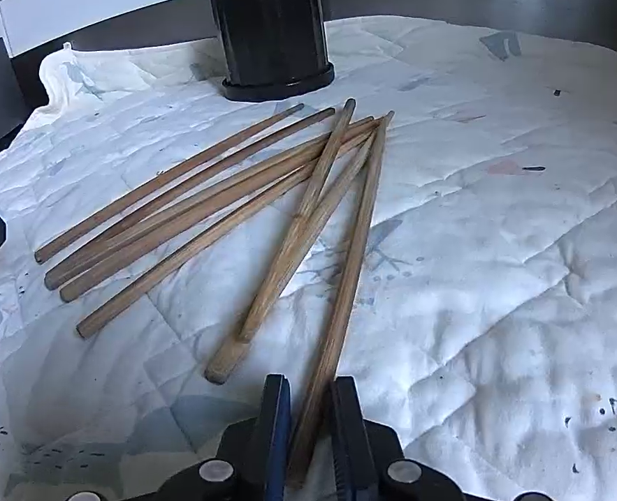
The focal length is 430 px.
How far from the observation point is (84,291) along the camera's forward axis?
0.611 ft

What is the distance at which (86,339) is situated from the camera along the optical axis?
0.521ft

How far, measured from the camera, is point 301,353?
140 mm

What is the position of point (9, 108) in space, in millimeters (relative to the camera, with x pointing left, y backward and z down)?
(412, -466, -204)

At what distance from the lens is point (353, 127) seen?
0.940 feet

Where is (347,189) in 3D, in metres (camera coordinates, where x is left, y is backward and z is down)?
(-0.020, -0.221, -0.032)

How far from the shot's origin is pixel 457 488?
67mm

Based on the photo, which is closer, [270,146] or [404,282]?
[404,282]

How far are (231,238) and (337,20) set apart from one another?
0.375 m

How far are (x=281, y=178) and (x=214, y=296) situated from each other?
0.103 m

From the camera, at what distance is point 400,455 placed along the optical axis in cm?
8.3

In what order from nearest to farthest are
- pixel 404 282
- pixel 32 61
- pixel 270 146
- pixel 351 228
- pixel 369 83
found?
pixel 404 282
pixel 351 228
pixel 270 146
pixel 369 83
pixel 32 61

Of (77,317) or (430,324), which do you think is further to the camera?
(77,317)

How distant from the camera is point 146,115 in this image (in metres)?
0.408

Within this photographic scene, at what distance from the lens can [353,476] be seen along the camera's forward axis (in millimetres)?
75

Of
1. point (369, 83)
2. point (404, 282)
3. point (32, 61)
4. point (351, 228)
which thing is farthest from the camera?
point (32, 61)

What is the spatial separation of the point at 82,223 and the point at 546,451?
26.0 centimetres

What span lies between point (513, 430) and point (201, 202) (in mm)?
187

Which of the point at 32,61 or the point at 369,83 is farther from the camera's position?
the point at 32,61

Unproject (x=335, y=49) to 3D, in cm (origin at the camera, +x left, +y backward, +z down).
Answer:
(-3.1, -45.6, -23.3)

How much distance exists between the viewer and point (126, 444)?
11.7 centimetres

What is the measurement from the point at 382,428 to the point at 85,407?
0.105 m

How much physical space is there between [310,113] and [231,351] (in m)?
0.245
